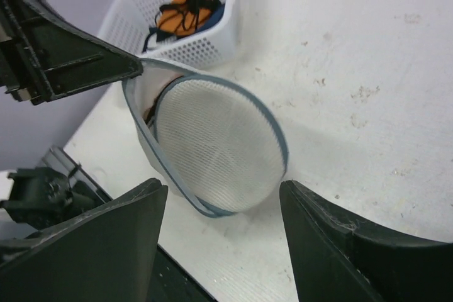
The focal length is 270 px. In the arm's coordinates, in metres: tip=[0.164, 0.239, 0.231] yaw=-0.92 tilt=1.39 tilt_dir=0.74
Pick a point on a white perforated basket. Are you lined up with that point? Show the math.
White perforated basket: pixel (202, 50)
Spot straight below the gripper: (309, 247)
Offset right in the image ≈ -0.129 m
Offset up in the image ≈ 0.339 m
Image right, in the arm's axes = (cos(yaw), sin(yaw)) = (cos(-0.92), sin(-0.92)) = (0.606, -0.796)
Image up, in the arm's axes = (-sin(yaw), cos(yaw)) = (0.796, 0.606)
Move = offset right × image right + offset up × image up = -0.129 × (0.606, -0.796) + 0.339 × (0.796, 0.606) = (0.192, 0.308) m
Target = tip + move = (0.164, 0.239) + (0.192, 0.308) = (0.356, 0.547) m
Distance to move = √(0.192² + 0.308²) = 0.363 m
Lined up (within 0.02 m)? 0.363 ≥ 0.02, so no
